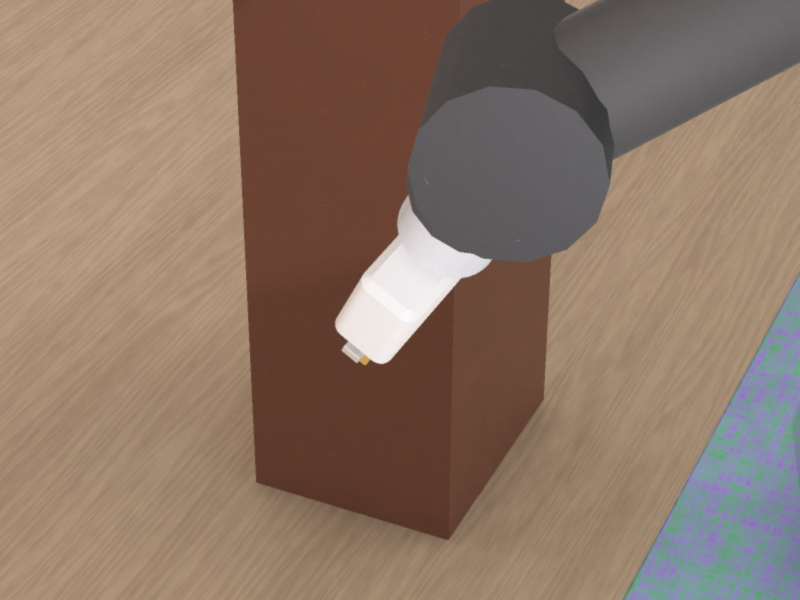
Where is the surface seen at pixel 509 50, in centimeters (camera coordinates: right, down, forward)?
(5.1, -11.6, 90.7)

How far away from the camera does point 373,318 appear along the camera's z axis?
1.03m

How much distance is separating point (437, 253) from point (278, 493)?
4.600 ft

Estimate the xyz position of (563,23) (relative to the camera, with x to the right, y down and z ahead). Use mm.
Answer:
(78, -132, 930)

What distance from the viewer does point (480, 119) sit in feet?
2.91

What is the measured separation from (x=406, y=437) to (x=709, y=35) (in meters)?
1.36

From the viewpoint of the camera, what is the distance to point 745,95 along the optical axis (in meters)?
3.25

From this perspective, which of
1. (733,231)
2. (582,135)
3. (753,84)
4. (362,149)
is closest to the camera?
(582,135)

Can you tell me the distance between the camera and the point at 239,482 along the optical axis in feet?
7.85

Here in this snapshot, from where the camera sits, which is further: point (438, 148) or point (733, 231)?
point (733, 231)

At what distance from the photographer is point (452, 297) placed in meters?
2.11

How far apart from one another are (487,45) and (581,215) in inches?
3.61

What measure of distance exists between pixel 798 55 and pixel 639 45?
0.08m

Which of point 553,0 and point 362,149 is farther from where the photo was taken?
point 362,149

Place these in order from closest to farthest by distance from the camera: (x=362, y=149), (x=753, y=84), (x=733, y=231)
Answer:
(x=753, y=84)
(x=362, y=149)
(x=733, y=231)

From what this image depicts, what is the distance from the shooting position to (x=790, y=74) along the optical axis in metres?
3.31

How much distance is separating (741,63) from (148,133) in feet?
7.50

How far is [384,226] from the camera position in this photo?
2.10m

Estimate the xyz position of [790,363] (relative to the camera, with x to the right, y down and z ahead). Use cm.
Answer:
(27.0, 4.4, 135.0)

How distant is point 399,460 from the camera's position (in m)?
2.27

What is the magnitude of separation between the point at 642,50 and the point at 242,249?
6.432 feet

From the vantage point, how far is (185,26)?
11.369 feet

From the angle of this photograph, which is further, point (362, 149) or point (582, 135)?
point (362, 149)
